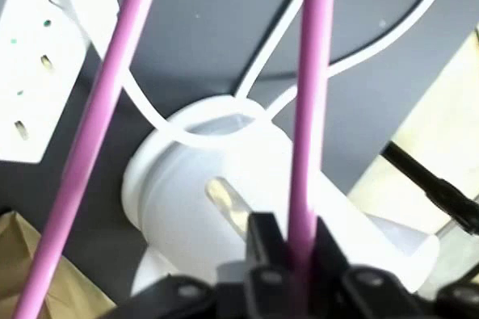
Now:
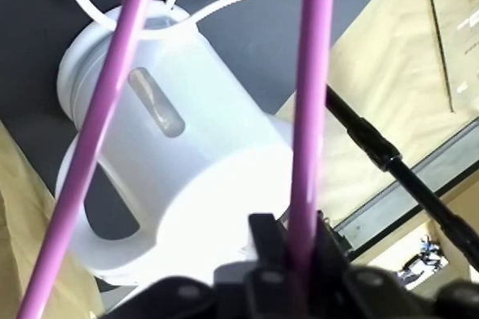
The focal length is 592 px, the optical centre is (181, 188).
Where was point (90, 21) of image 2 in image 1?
[152, 128]
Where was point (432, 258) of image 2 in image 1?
out of view
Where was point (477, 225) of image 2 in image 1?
out of view
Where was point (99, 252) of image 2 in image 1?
out of view
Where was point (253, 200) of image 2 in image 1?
out of view
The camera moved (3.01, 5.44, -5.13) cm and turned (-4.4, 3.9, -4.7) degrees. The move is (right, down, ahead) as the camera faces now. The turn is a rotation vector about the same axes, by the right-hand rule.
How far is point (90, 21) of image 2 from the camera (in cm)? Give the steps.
In image 1: (152, 128)
Lens distortion: small
Without the rotation = (152, 128) rotated by (4.4, -3.9, 4.7) degrees = (118, 77)
Parallax in y = 77 - 21 = 56 px
Pixels from centre = 77 - 188 = -111 px
Depth = (focal length * move down - pixels from centre * move ahead) / parallax = (592 * 5.44 - (-111) * (-5.13)) / 56 = (3220.48 - 569.43) / 56 = 2651.05 / 56 = 47.3 cm
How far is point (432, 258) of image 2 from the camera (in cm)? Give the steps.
In image 1: out of view, so can't triangulate
Depth ~ 173.4 cm
